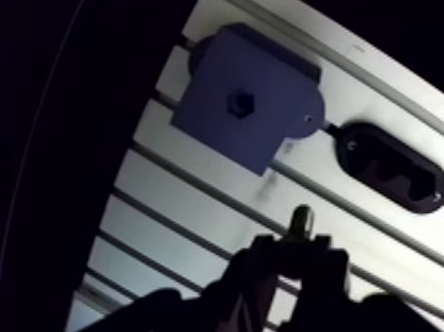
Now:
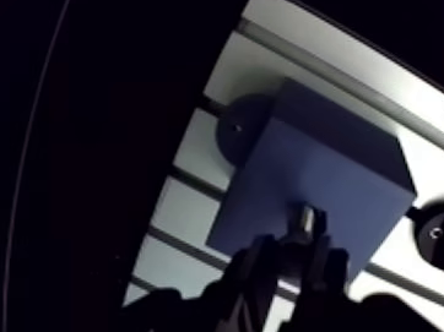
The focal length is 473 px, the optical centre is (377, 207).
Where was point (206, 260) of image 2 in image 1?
[176, 173]
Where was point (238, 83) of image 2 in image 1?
[206, 27]
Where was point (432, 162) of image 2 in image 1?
[349, 89]
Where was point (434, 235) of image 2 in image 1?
[351, 148]
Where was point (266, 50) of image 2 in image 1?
[228, 3]
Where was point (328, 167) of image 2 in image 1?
[256, 61]
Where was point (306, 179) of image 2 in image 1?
[241, 71]
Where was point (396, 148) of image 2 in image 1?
[315, 73]
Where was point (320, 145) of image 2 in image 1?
[251, 46]
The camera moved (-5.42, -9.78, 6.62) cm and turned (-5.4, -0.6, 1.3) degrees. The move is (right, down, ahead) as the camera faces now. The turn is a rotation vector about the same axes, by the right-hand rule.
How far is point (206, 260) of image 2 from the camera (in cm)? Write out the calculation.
In image 1: (176, 173)
Lens distortion: too large to triangulate
Depth by eye ≈ 30.8 cm
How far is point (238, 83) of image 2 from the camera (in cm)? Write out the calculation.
In image 1: (206, 27)
Lens distortion: too large to triangulate
Depth by eye ≈ 24.9 cm
